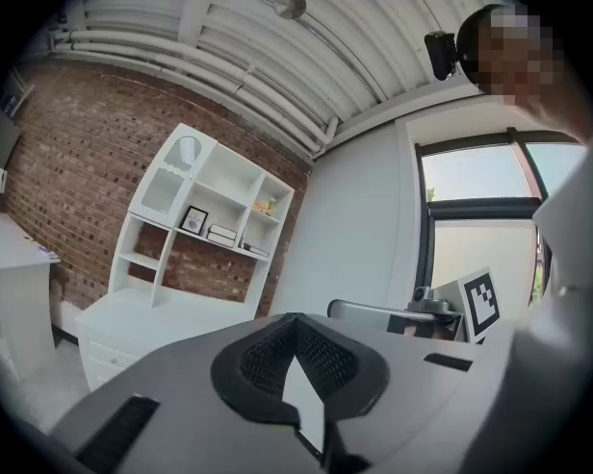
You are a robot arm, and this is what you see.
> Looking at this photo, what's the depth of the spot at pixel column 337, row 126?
1457 mm.
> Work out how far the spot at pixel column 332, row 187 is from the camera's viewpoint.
1364 mm.
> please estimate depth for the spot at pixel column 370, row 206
979 mm.
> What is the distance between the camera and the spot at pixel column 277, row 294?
1391 mm.
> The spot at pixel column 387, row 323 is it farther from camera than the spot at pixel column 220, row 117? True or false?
False.
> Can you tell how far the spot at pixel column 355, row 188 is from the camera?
1138 mm.
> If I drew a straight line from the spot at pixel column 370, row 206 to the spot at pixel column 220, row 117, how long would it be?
1579 mm.
